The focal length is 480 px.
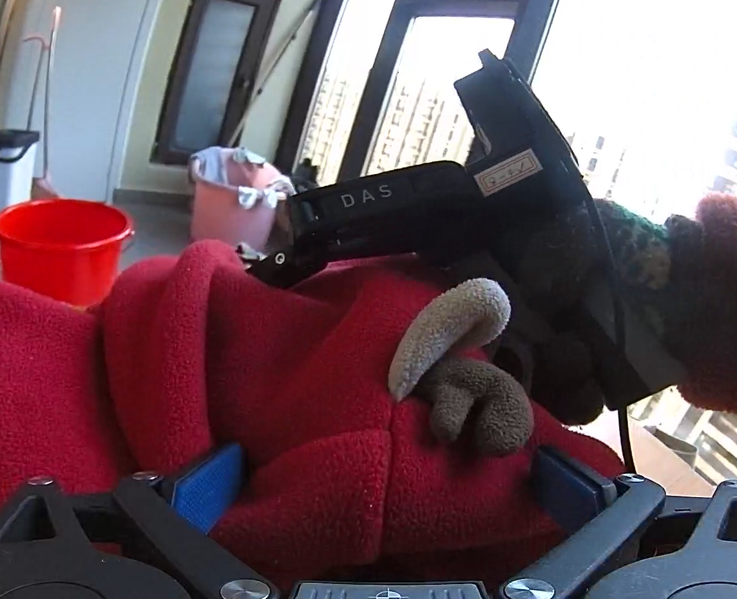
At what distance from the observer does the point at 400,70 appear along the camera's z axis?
1.718 meters

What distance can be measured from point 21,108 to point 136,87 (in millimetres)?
548

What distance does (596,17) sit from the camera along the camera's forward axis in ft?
3.415

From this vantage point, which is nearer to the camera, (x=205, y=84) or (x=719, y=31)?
(x=719, y=31)

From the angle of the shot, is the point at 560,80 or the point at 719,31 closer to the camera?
the point at 719,31

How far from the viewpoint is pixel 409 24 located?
5.401 ft

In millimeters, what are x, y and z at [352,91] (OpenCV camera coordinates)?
(-76, -910, 1976)

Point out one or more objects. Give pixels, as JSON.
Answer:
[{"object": "red fleece garment", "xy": [281, 360]}]

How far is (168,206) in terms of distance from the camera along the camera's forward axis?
2172mm

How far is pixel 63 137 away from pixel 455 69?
1.657 meters

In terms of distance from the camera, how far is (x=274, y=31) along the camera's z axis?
2.067m

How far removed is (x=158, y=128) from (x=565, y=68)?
1.773 metres

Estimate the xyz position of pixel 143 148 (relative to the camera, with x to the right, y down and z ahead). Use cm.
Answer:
(-105.9, -72.6, 203.6)

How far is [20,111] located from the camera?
154.4cm

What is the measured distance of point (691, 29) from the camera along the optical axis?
0.826 m

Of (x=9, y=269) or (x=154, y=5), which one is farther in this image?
(x=154, y=5)

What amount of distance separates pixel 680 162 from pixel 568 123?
331 mm

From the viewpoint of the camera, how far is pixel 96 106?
178.4cm
